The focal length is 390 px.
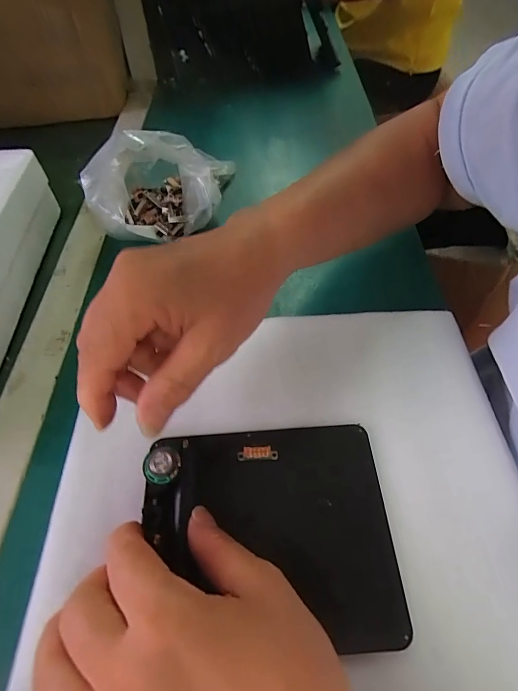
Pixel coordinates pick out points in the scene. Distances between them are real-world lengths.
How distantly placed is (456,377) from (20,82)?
61.2 centimetres

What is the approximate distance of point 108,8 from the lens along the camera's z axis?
0.496 meters

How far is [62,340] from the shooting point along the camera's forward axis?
0.310m

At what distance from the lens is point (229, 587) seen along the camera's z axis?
0.543 feet

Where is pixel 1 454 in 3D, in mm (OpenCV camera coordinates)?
(-170, 72, 256)

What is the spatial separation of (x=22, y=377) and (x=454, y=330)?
32.6 cm

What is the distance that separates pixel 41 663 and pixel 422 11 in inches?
49.02

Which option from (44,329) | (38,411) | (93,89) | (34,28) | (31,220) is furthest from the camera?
(93,89)

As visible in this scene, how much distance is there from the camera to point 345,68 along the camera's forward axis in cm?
59.7

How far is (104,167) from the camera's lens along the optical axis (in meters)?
0.342

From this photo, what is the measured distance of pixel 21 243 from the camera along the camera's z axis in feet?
1.132

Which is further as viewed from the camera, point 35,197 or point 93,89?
point 93,89

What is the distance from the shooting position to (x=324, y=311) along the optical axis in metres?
0.541

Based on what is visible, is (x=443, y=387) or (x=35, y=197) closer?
(x=443, y=387)

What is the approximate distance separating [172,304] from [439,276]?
45.7 centimetres

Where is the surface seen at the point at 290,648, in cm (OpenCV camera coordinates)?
(1.2, 11.1, 14.2)

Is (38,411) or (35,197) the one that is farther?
(35,197)

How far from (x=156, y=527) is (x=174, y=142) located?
0.314 metres

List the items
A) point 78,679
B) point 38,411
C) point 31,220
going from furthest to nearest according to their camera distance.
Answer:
1. point 31,220
2. point 38,411
3. point 78,679

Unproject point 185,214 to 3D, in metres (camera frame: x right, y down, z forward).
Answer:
(-0.067, -0.120, 0.356)

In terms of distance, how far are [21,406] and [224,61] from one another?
580 mm

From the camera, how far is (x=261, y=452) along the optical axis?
9.05 inches

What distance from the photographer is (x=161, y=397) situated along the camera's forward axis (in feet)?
0.620
